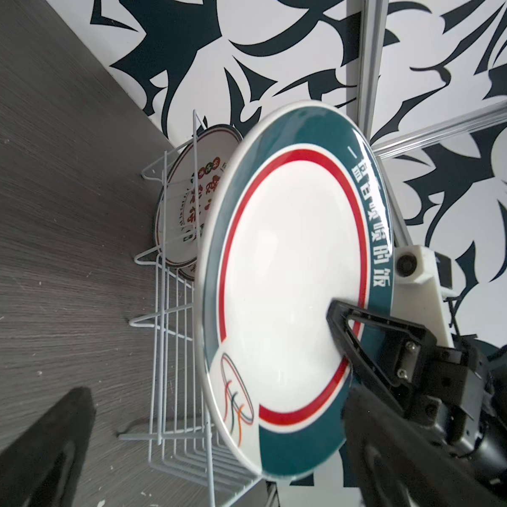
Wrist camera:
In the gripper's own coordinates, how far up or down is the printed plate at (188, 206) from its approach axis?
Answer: 6 centimeters down
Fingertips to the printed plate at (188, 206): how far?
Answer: 35 centimeters
